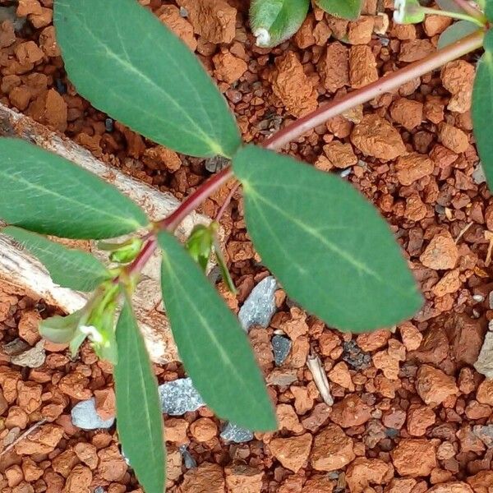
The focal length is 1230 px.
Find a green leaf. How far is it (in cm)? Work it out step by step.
Pixel: (212, 342)
Endpoints: (159, 233), (256, 429)
Apparent size = sqrt((256 - 159)^2 + (429 - 233)^2) = 219 px
Actual size: about 2.6 cm
Distance = focal length * actual size / apparent size = 1230 * 2.6 / 219 = 14.6 cm
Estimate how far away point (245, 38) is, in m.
0.217
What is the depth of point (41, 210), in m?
0.160
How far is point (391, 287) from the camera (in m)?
0.136
